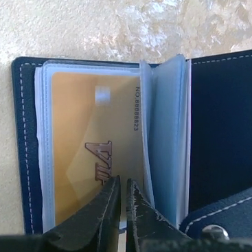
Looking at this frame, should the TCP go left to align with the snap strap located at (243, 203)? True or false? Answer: false
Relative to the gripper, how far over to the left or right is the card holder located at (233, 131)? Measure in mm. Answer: 50 to the right
